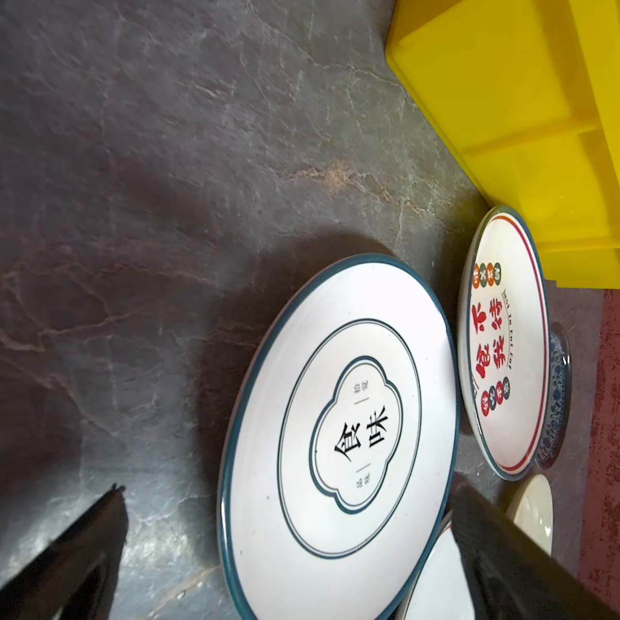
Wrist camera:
If the image were mistakenly rotated 180 degrees, which side of centre would the yellow plastic bin at column 539, row 84 land on, left or right?
Answer:
Left.
If this photo were mirrored left to right, would the part of the cream plate at column 439, row 597 end up on the left half?
Answer:
Yes.
